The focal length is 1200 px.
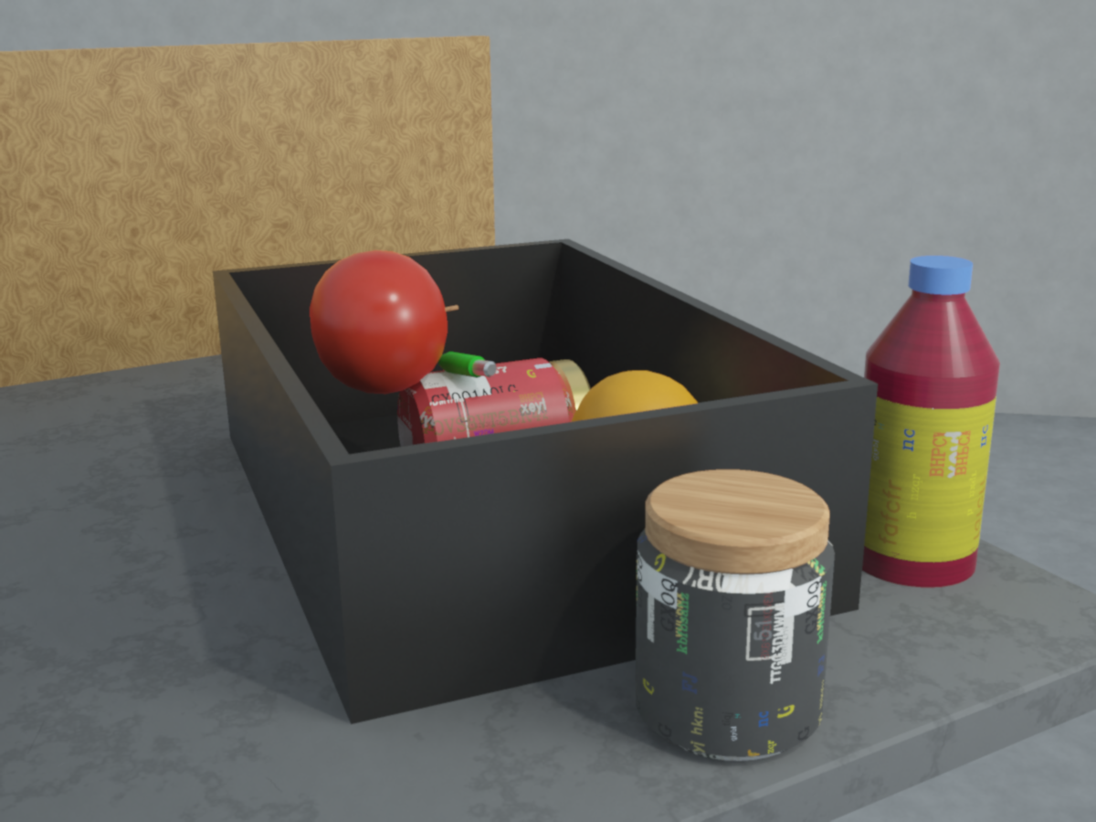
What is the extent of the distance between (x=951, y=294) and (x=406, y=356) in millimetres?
291

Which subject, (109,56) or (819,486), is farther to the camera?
(109,56)

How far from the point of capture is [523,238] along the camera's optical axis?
124.74 inches

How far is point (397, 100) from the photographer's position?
1.11 m

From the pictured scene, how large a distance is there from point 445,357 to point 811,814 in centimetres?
34.7

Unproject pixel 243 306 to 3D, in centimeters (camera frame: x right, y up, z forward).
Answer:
(-18.2, 6.3, 72.0)

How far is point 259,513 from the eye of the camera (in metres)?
0.73

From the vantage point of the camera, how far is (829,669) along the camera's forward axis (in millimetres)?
555

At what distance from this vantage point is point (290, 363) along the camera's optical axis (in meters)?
0.84

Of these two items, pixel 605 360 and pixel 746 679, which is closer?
pixel 746 679

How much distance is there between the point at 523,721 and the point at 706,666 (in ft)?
0.30

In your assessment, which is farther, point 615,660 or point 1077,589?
point 1077,589

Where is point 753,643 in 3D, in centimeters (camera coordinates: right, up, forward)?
(8.0, -9.0, 46.6)

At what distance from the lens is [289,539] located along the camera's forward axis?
0.62 metres

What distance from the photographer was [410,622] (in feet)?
1.69

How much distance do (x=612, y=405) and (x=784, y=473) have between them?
9.4 cm

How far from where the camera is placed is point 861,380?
1.880ft

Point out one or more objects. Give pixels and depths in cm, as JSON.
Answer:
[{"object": "bottle", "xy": [930, 431], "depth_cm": 60.1}, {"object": "jar", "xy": [732, 613], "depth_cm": 46.2}]
